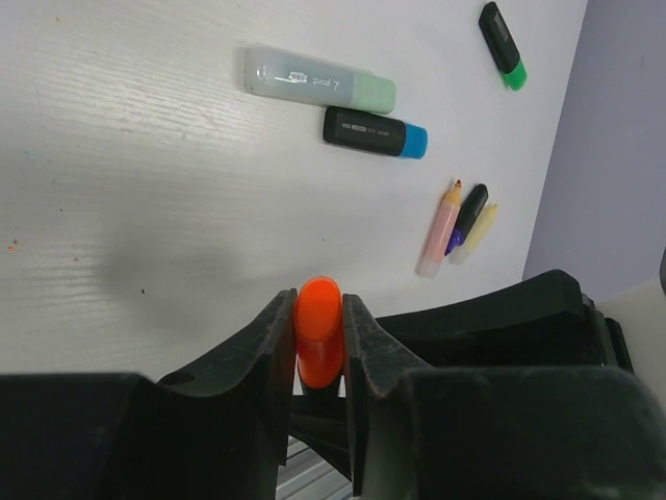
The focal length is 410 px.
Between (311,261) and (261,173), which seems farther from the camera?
(311,261)

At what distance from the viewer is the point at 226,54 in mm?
208

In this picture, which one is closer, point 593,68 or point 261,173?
point 261,173

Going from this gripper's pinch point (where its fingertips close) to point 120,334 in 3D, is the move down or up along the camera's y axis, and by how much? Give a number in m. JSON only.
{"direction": "down", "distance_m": 0.023}

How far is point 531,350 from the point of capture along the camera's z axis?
0.16m

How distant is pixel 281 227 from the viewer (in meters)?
0.26

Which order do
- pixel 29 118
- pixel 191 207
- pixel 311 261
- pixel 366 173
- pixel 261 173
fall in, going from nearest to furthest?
pixel 29 118 → pixel 191 207 → pixel 261 173 → pixel 311 261 → pixel 366 173

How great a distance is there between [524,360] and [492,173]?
1.178ft

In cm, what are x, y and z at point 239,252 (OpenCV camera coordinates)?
(-5.8, -0.2, 24.4)

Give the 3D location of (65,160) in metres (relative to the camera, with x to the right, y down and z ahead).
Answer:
(-0.113, -0.040, 0.169)

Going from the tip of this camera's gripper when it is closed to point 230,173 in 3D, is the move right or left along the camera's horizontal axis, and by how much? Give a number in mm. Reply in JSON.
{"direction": "left", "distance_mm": 53}

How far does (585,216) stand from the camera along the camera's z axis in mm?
643

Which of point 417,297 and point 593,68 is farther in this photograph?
point 593,68

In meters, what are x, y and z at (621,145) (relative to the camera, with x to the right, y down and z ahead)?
(0.431, -0.167, 0.607)

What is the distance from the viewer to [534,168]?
22.62 inches

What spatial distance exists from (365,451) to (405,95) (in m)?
0.33

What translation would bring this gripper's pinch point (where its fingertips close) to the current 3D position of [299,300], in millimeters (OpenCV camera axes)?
(-6, -2, -18)

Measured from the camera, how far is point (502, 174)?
497 mm

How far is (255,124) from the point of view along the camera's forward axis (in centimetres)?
23.1

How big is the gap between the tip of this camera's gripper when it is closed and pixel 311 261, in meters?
0.14

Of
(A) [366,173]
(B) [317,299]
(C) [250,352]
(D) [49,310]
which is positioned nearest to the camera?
(C) [250,352]

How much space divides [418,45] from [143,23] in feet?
0.71

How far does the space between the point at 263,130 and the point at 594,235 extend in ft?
1.98

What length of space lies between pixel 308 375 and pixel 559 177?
0.68 m

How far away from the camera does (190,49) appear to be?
0.640ft

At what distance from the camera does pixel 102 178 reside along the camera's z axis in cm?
18.0
